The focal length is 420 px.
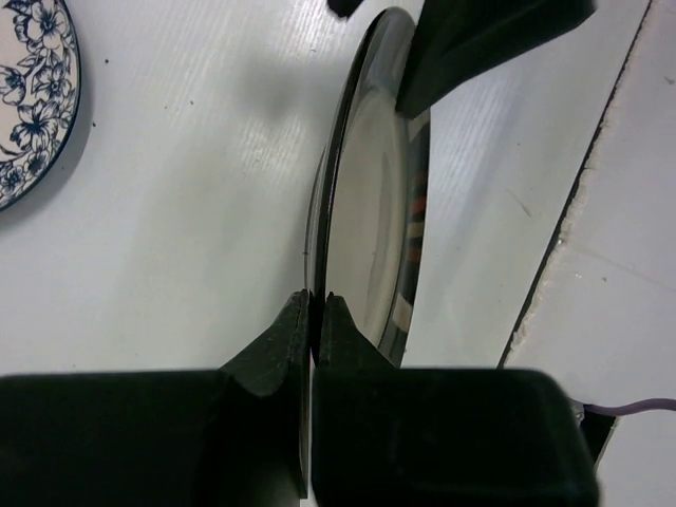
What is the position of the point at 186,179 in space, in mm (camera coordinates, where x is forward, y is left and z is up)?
(301, 114, 55)

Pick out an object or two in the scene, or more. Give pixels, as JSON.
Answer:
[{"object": "plate", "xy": [370, 211]}]

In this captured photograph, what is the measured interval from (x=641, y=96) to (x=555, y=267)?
0.163m

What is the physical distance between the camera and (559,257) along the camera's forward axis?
0.352 metres

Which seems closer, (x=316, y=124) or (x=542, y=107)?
(x=316, y=124)

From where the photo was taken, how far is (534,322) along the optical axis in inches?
13.93

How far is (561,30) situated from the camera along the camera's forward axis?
0.155 meters

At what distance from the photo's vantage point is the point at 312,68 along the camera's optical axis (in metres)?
0.308

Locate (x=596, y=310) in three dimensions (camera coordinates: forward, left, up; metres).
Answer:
(0.361, -0.224, -0.049)

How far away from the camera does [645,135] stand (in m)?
0.352

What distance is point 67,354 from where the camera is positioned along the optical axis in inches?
11.77

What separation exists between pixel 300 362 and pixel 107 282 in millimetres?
264

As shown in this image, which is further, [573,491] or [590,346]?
[590,346]

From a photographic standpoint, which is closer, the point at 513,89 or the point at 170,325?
the point at 170,325

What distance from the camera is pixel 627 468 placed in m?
0.382

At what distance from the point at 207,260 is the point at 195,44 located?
155mm

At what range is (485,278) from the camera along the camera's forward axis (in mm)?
347

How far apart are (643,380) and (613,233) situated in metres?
0.141
